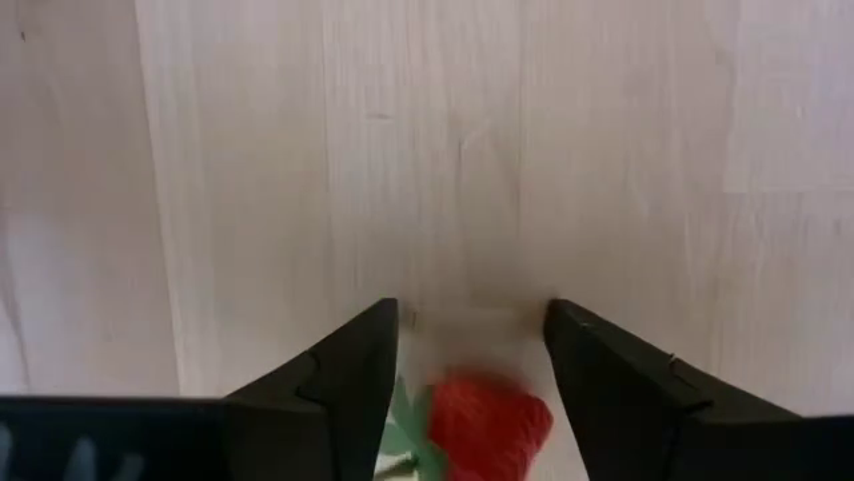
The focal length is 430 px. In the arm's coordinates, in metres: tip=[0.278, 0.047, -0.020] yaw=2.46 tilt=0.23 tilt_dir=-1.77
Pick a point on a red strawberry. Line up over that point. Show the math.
Red strawberry: at (487, 426)
Spot straight below the gripper: (470, 320)
Error right in the picture ≈ 0.005 m
Error up in the picture ≈ -0.023 m
Picture right, in the arm's axes = (cos(yaw), sin(yaw)) = (cos(2.46), sin(2.46)) = (-0.777, 0.630)
Picture up, in the arm's axes = (-sin(yaw), cos(yaw)) = (-0.630, -0.777)
Move = error right × picture right + error up × picture up = 0.005 × (-0.777, 0.630) + (-0.023) × (-0.630, -0.777) = (0.011, 0.021) m
New position = tip + move = (0.278, 0.047) + (0.011, 0.021) = (0.289, 0.068) m
Length of the move = √(0.011² + 0.021²) = 0.024 m
Lined up before the move (within 0.02 m)? 0.024 ≥ 0.02, so no
